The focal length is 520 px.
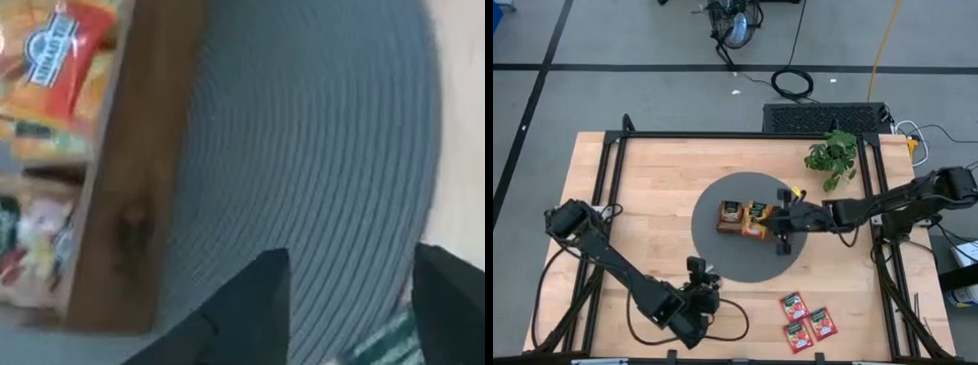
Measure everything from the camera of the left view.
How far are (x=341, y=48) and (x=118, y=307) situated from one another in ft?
0.521

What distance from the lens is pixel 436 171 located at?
0.188m

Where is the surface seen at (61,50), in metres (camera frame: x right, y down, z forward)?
(-0.077, -0.057, 0.229)

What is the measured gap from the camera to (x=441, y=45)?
0.200 metres

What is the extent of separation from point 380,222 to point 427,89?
0.056 metres

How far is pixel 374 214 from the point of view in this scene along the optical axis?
20.1 cm

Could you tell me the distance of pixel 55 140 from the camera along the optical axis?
0.909 feet

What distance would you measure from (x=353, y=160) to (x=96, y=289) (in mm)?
129

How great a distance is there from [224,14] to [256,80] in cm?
5.5

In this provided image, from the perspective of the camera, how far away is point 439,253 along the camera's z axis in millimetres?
97

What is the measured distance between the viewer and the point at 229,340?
6.7 centimetres

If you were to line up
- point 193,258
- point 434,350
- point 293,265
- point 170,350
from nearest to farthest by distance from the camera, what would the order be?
point 170,350 → point 434,350 → point 293,265 → point 193,258

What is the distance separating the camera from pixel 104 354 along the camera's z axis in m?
0.284

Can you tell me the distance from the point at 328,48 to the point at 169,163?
0.335 ft

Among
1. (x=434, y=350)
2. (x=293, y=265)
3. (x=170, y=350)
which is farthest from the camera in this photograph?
(x=293, y=265)

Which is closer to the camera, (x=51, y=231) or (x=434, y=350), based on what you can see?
(x=434, y=350)

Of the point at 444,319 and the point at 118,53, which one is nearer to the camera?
the point at 444,319

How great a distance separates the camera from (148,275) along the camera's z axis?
0.263m

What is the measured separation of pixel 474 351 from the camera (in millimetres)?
73

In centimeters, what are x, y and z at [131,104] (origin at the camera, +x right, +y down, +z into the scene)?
(-5.4, -3.9, 26.2)

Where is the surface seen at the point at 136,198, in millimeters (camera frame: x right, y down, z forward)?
(-51, 7, 258)

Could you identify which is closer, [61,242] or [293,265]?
[293,265]
